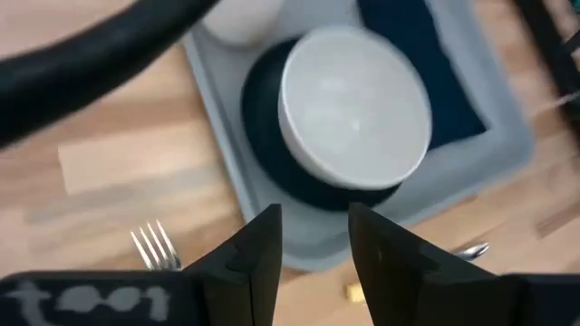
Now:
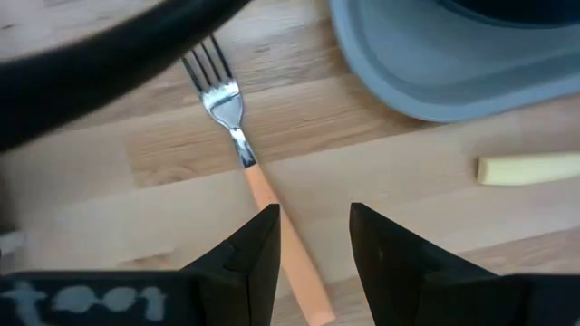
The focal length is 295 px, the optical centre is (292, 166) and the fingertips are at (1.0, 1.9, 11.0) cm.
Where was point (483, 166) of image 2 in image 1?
[349, 291]
